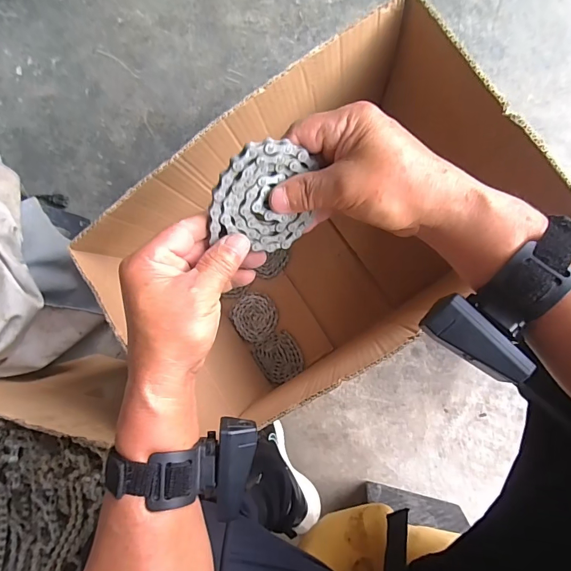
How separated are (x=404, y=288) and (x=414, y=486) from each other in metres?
0.381

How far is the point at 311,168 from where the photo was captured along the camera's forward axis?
28.1 cm

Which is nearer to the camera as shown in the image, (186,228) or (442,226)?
(442,226)

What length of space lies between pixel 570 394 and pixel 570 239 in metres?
0.106

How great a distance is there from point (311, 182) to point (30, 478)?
1.639ft

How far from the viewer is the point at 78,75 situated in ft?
2.862

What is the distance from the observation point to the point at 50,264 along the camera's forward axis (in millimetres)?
596

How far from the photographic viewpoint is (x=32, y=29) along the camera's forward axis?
2.927 ft

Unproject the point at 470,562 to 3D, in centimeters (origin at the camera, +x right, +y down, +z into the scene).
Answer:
(17.9, 26.8, 37.0)

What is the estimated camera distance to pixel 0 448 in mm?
463

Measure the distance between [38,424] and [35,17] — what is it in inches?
36.88

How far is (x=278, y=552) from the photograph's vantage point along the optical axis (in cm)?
38.1

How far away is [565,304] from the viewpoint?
0.764 feet

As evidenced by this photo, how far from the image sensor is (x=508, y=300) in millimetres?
244

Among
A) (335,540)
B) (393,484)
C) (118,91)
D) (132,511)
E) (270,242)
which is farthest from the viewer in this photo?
(118,91)

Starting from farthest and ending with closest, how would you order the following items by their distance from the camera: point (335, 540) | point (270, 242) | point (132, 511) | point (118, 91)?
1. point (118, 91)
2. point (335, 540)
3. point (270, 242)
4. point (132, 511)

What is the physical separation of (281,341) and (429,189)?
56.3 centimetres

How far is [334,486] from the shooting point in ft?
2.492

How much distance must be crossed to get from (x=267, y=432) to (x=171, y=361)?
518mm

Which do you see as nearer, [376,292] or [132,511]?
[132,511]

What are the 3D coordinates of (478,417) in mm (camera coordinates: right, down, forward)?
(362, 249, 728)

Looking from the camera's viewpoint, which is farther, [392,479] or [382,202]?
[392,479]

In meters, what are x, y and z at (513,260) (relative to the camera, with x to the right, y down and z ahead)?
(0.138, -0.015, 0.237)
